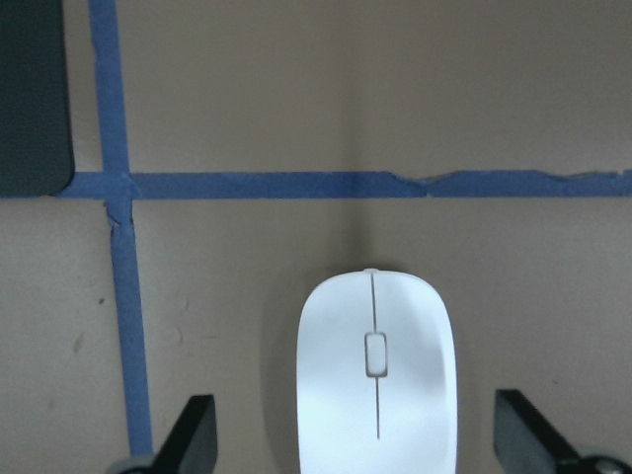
**Find the distance between pixel <18, 264> and the camera.**
17.9 cm

**Find the distance between pixel <522, 86> and the camera.**
16.2 cm

**Give the depth of pixel <514, 356> relative to the camera.**
18.1 cm

